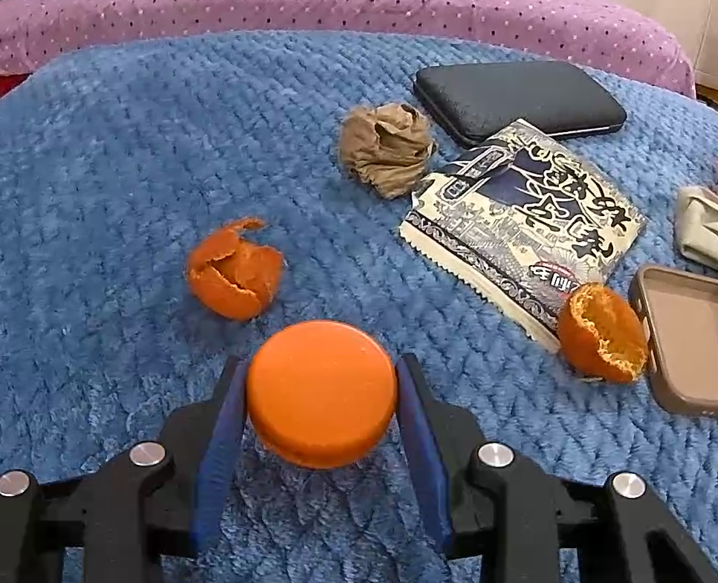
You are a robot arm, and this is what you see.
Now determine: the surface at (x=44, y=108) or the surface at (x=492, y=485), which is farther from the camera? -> surface at (x=44, y=108)
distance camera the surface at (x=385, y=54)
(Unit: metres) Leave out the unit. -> 0.309
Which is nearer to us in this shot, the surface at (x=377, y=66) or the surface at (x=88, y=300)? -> surface at (x=88, y=300)
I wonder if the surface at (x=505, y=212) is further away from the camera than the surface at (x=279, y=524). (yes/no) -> Yes
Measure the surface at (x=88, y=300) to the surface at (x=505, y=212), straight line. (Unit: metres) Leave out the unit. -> 0.180
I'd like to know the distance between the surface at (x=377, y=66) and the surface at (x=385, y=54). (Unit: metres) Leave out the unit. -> 0.020
